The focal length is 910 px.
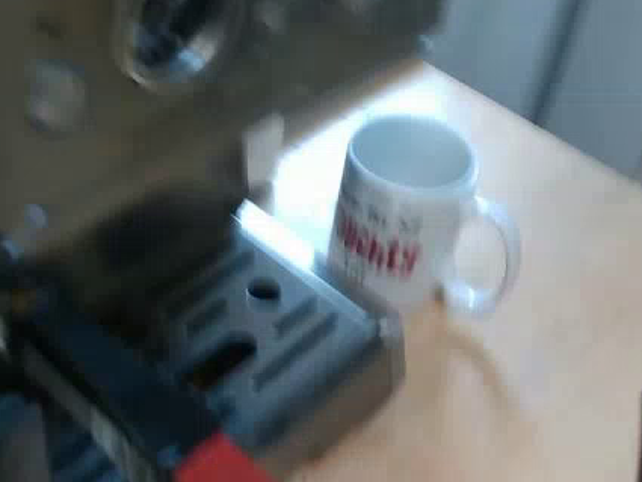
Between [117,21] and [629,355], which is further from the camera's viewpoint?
[629,355]

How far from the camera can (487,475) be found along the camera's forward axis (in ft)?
1.649

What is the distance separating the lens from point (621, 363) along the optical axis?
576 millimetres

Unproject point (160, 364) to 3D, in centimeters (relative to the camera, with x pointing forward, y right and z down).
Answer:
(45.4, -7.9, 6.1)

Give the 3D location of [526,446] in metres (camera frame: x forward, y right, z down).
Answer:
(0.520, 0.117, 0.117)

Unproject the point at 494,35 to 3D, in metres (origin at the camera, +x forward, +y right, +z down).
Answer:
(1.482, 0.280, -0.331)

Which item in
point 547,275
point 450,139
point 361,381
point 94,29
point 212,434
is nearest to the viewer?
point 94,29

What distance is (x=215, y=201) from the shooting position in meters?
0.527

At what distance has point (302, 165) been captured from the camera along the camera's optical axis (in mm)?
675

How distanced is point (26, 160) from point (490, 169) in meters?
0.506

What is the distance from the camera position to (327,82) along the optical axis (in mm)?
337

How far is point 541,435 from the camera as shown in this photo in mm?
527

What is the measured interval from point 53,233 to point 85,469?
0.177 m

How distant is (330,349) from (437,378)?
100 mm

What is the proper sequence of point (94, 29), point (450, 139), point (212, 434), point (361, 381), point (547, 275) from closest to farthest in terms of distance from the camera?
1. point (94, 29)
2. point (212, 434)
3. point (361, 381)
4. point (450, 139)
5. point (547, 275)

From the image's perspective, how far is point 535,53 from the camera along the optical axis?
1.456 meters

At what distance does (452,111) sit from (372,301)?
0.291 meters

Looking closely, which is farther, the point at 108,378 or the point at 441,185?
the point at 441,185

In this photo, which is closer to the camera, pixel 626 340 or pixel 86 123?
pixel 86 123

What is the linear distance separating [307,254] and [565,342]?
18.1 cm

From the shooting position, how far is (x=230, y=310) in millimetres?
485

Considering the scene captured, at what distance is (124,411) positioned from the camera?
0.261 m

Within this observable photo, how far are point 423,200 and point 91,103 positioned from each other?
292 mm
